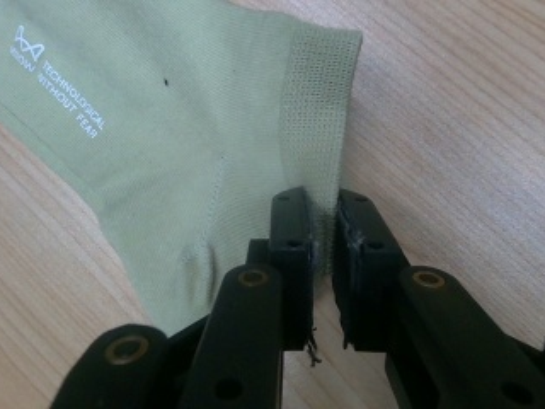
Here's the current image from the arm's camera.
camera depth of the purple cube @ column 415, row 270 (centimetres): not in this picture
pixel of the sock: column 177, row 109
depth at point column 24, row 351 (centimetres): 12.8
